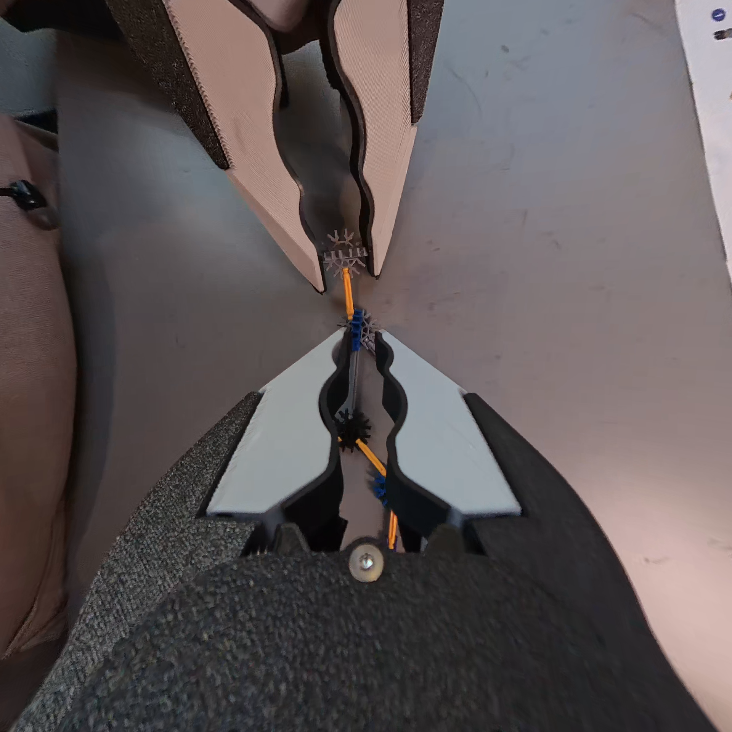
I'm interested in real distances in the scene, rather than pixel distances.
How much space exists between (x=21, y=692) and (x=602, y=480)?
0.334 m

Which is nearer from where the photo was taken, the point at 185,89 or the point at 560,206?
the point at 185,89

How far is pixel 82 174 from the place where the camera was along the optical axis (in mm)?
182

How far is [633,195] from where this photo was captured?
0.525ft

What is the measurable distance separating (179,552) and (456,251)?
0.168 meters

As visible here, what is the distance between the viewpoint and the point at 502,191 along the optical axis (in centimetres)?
16.5

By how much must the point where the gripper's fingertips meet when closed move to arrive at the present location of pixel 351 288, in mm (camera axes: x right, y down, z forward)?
(-7, -25, 2)

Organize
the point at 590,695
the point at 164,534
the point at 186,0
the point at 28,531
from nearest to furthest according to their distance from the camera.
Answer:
the point at 590,695 → the point at 164,534 → the point at 186,0 → the point at 28,531

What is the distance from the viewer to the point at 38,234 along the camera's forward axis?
159mm

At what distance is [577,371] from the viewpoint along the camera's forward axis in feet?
0.522

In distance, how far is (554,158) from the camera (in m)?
0.164

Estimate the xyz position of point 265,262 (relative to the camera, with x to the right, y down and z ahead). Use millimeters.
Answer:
(-57, -58, 173)

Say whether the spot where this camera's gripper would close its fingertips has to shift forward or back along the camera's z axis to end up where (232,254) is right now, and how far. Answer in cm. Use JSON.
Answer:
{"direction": "forward", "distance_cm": 2.2}

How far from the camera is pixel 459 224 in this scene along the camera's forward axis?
16.6 centimetres

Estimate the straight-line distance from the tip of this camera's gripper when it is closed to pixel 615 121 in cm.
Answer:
17.4

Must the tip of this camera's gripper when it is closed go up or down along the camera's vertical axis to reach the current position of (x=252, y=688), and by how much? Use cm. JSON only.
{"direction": "down", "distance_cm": 5.6}

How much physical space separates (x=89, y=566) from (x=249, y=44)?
9.95 inches

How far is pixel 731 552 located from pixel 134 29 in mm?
310

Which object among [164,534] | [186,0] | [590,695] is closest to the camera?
[590,695]

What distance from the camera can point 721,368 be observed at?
0.154m

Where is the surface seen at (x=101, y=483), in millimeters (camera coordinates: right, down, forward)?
(-149, 66, 173)

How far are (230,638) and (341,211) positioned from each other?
17.8 cm

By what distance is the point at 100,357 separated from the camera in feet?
0.580

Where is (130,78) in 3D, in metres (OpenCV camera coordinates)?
(-0.140, -0.171, 0.182)

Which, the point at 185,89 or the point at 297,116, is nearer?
the point at 185,89

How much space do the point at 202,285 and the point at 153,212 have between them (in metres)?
0.053
